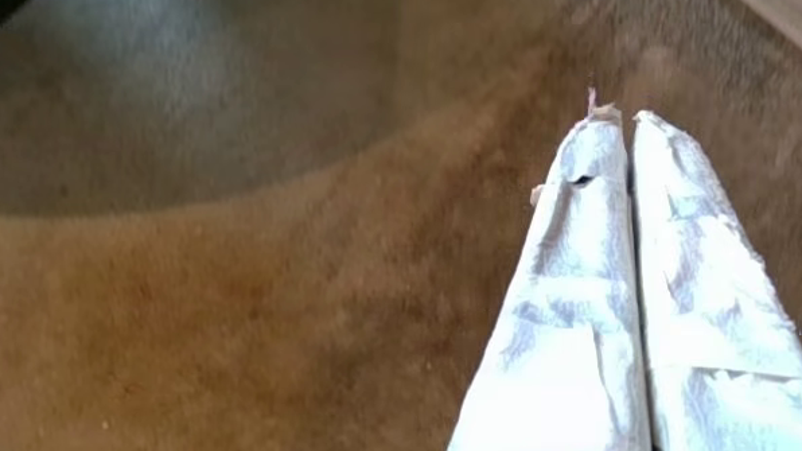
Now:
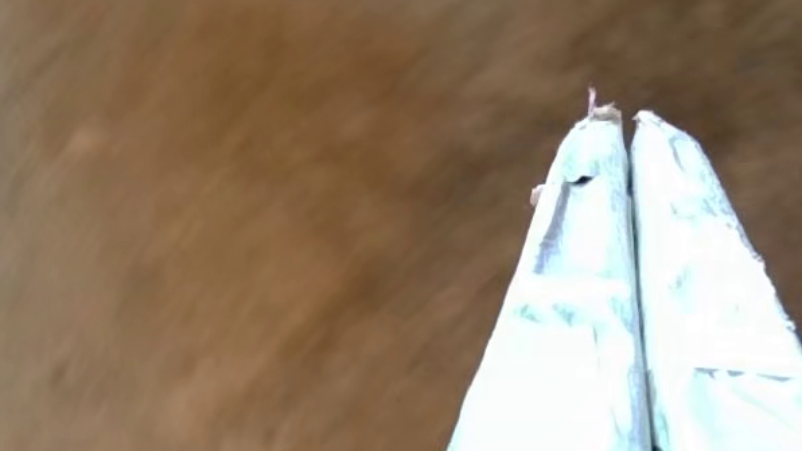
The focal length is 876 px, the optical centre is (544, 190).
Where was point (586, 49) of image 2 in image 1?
[429, 236]
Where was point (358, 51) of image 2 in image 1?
[220, 281]
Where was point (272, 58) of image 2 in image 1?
[141, 304]
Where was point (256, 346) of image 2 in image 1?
out of view
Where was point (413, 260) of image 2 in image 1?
out of view
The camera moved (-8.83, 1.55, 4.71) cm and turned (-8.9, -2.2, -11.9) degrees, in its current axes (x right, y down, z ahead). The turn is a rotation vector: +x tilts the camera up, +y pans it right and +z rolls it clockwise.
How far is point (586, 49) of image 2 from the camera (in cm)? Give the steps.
In image 1: (429, 236)
Lens distortion: small
Without the rotation = (429, 236) rotated by (8.9, 2.2, 11.9) degrees = (469, 79)
Parallax in x = 469 - 586 = -117 px
Pixels from centre = 469 - 544 = -75 px
Depth = (focal length * move right - pixels from centre * move ahead) / parallax = (876 * (-8.83) - (-75) * 4.71) / (-117) = (-7735.08 - (-353.25)) / (-117) = -7381.83 / (-117) = 63.1 cm
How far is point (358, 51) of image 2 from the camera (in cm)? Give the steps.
In image 1: (220, 281)
Lens distortion: small
Without the rotation = (220, 281) rotated by (8.9, 2.2, 11.9) degrees = (259, 81)
Parallax in x = 259 - 358 = -99 px
Pixels from centre = 259 - 544 = -285 px
Depth = (focal length * move right - pixels from centre * move ahead) / parallax = (876 * (-8.83) - (-285) * 4.71) / (-99) = (-7735.08 - (-1342.35)) / (-99) = -6392.73 / (-99) = 64.6 cm
